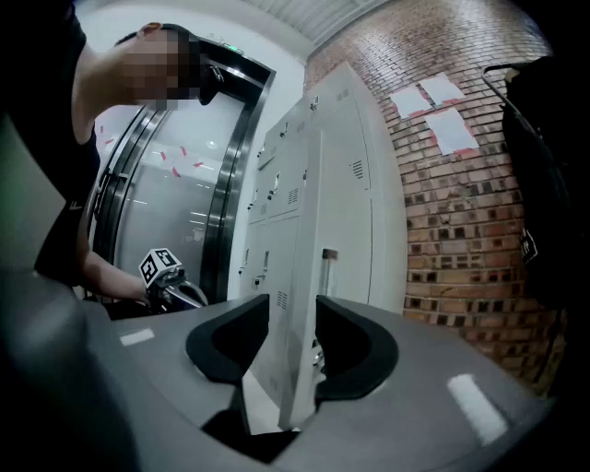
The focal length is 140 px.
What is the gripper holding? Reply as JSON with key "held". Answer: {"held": "locker door"}
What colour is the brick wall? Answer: Reddish brown
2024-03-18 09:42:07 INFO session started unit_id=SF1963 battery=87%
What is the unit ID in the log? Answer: The unit ID is SF1963.
Which object, the locker door at (x=300, y=230) or pixel (x=386, y=252), has more distance to the camera? Answer: The locker door at (x=300, y=230)
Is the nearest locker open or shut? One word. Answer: Open
